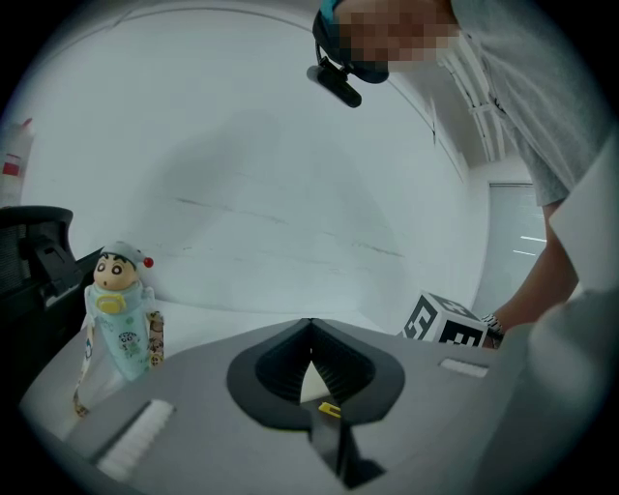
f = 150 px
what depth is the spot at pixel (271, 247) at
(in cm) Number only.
45.0
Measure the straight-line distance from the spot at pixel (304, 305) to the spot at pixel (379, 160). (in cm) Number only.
70.7
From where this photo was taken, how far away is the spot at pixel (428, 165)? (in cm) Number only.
77.5
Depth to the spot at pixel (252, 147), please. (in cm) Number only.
36.5
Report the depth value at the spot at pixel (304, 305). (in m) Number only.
0.541
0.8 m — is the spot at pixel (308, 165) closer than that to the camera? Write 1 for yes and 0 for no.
1
